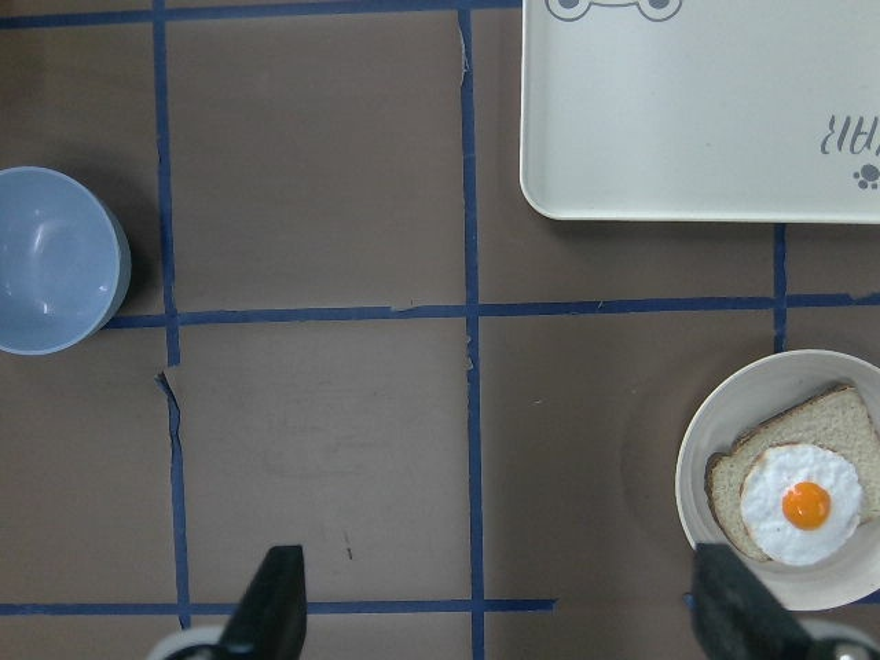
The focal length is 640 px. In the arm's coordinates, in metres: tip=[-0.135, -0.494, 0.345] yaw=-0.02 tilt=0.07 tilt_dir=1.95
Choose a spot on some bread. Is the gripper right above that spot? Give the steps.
Bread: at (832, 420)
Spot straight below the gripper: (472, 388)
Error right in the image ≈ 0.272 m
Error up in the image ≈ -0.024 m
Image right, in the arm's axes = (cos(yaw), sin(yaw)) = (cos(-0.02), sin(-0.02)) = (1.000, -0.020)
Image up, in the arm's axes = (-sin(yaw), cos(yaw)) = (0.020, 1.000)
Move = error right * image right + error up * image up = 0.272 * (1.000, -0.020) + (-0.024) * (0.020, 1.000) = (0.272, -0.029) m
Target = tip + move = (-0.135, -0.494) + (0.272, -0.029) = (0.137, -0.523) m
Length of the move = sqrt(0.272^2 + (-0.029)^2) = 0.274 m
Lined up (within 0.02 m)? 0.274 >= 0.02, so no
